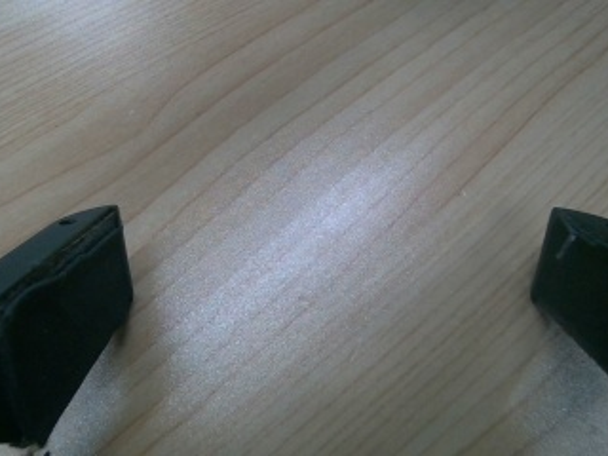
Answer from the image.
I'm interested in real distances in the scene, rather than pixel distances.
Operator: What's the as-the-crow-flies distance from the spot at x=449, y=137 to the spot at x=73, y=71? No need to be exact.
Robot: They're about 111 mm apart.
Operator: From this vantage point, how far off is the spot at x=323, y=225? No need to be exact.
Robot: I'd estimate 105 mm.
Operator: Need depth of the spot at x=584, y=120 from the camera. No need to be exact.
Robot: The spot at x=584, y=120 sits about 118 mm away.
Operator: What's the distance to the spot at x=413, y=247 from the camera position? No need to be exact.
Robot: I'd say 103 mm.
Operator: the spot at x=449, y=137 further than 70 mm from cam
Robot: Yes.
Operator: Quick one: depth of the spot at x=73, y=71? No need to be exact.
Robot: Depth: 122 mm.
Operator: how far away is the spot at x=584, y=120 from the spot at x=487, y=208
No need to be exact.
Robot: 44 mm or so.
